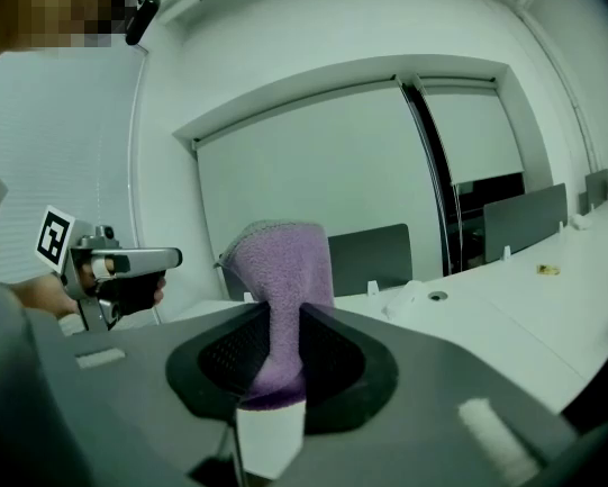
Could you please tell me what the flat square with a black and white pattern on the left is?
A printed fiducial marker

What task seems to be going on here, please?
A gripper is holding up a purple cloth near a white desk, perhaps to fold it or wipe with it.

Depth reading at pixel <372, 226>?
Somewhere near 78.7cm.

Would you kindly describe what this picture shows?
A wide-angle view from a gripper shows its black fingers pinching a fuzzy purple cloth in an office with white desks, grey dividers and window blinds, while a hand holds another device at the left.

Depth-wise, the fuzzy purple cloth at <281, 259> or pixel <161, 108>: which comes first?
It looks like the fuzzy purple cloth at <281, 259> is nearer.

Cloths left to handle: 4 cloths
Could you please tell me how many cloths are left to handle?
4 cloths

Compute the norm of the vector from pixel <371, 235> to the fuzzy purple cloth at <281, 259>.
I get 56.7cm.

